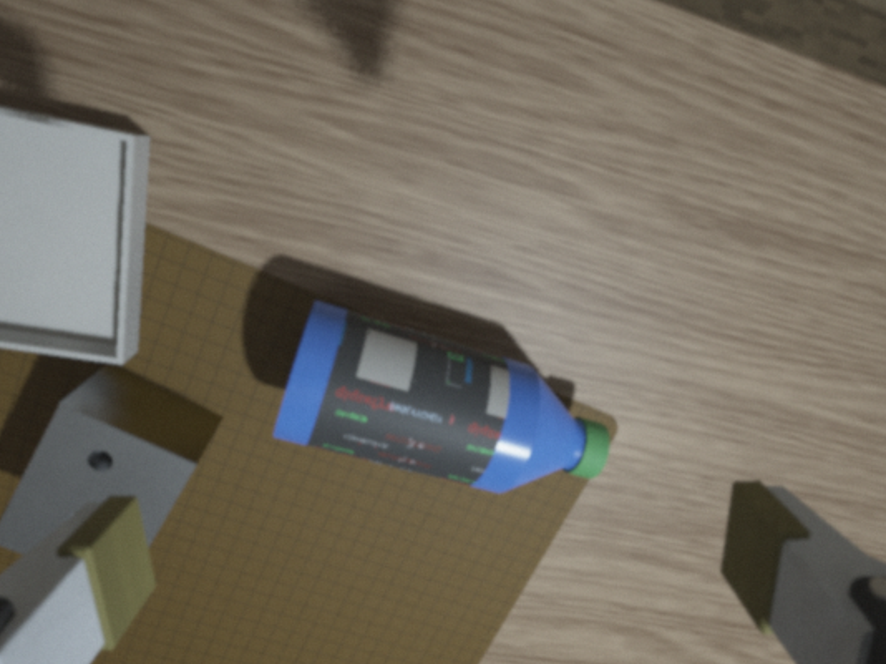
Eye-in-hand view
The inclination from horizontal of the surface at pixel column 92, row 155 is 0°.
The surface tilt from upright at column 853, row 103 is 90°.
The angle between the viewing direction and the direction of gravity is 19°.
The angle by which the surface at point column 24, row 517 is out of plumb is 90°.
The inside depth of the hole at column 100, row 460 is 1.2 cm.
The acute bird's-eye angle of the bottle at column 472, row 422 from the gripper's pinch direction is 21°.
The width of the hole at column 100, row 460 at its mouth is 1.1 cm.
